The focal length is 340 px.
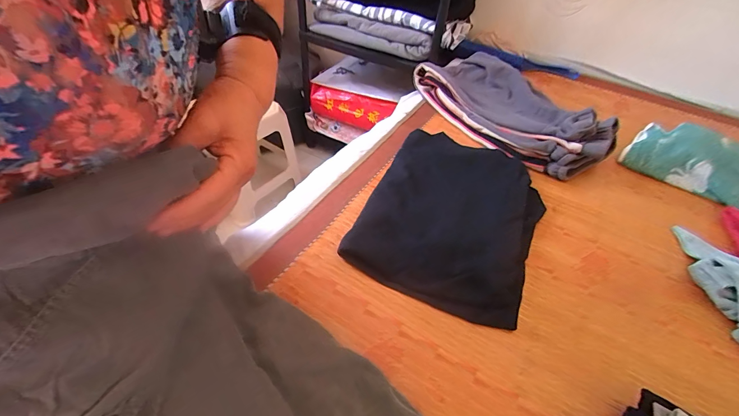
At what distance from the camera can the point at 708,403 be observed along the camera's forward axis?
1.240 feet

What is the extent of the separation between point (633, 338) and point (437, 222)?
280 mm

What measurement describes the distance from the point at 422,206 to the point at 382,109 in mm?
688

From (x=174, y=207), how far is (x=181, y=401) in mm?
168

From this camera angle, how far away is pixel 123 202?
0.22 m

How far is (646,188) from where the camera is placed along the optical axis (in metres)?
0.61

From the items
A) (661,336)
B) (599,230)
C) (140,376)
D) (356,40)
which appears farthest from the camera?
(356,40)

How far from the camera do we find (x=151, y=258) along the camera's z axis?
30.2cm

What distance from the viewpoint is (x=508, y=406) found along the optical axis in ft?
1.21

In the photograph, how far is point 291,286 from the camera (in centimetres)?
44.2

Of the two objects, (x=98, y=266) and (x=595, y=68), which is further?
(x=595, y=68)

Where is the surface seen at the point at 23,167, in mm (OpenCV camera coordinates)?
(-191, -22, 189)

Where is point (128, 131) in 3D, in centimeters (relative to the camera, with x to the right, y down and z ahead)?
(-15.2, -4.8, 21.6)

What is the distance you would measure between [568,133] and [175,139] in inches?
23.91

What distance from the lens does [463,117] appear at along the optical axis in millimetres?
726

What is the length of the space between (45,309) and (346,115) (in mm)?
1074

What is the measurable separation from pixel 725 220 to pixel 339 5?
1062mm

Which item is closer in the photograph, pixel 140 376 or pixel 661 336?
pixel 140 376

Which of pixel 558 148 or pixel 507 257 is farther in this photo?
pixel 558 148

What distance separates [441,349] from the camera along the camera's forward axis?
0.41m

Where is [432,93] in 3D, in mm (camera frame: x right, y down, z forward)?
(147, -269, 807)

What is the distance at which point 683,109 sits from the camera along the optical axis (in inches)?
28.73

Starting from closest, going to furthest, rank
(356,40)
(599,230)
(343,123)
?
(599,230) < (356,40) < (343,123)
